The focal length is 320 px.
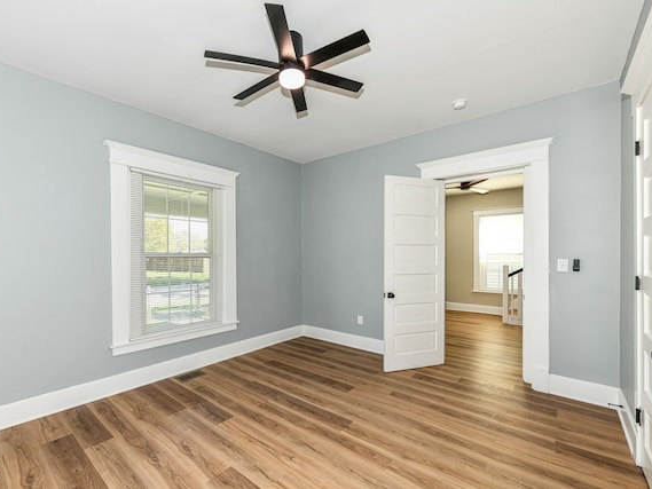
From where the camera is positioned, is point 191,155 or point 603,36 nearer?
point 603,36

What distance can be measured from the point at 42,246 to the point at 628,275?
4587 mm

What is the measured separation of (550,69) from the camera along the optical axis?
262 cm

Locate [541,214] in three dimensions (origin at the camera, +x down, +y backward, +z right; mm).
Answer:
(-283, -3110, 2042)

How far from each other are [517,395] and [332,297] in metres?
2.50

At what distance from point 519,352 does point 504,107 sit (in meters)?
3.08

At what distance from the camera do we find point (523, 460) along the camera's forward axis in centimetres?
207

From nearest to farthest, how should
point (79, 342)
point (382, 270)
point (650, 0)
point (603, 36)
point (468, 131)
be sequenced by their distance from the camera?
point (650, 0) → point (603, 36) → point (79, 342) → point (468, 131) → point (382, 270)

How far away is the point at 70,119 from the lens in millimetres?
2716

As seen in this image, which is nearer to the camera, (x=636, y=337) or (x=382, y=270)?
(x=636, y=337)

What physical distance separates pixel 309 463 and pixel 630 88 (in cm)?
328

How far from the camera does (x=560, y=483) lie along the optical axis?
187 cm

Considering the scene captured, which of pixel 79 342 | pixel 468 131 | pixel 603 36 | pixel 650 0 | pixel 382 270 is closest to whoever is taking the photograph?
pixel 650 0

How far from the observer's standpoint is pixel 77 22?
198 cm

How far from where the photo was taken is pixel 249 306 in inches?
168

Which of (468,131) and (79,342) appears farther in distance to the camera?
(468,131)

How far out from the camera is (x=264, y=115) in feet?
11.1

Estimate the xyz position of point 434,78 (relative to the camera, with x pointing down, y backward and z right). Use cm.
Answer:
(-141, -273, 92)

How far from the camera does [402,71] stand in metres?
2.62

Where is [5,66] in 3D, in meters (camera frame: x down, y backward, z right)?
(-1.38, -2.38, -2.50)

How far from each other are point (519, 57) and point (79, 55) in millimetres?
3322

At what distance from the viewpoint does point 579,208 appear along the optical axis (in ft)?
9.73

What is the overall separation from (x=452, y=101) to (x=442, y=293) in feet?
6.88
